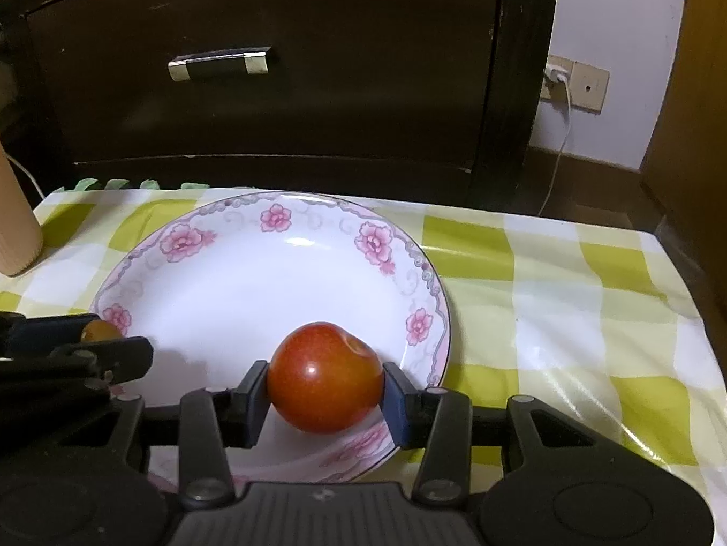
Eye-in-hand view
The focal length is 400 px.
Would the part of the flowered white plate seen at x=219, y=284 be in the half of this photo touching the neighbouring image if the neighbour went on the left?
yes
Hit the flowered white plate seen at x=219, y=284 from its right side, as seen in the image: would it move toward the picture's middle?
no
